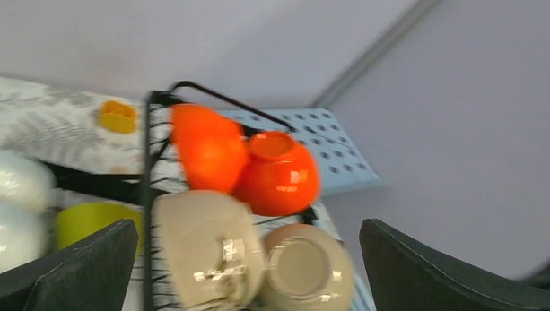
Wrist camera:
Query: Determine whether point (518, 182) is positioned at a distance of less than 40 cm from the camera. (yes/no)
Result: No
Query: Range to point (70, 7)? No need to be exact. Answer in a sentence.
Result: It's roughly 55 cm from the lens.
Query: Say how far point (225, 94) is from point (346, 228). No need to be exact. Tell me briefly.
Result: About 45 cm apart.
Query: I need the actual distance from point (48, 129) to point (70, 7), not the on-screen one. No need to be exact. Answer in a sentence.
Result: My estimate is 19 cm.
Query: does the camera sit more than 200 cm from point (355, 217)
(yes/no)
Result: No
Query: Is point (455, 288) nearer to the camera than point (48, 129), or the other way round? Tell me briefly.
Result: Point (455, 288), by the look of it.
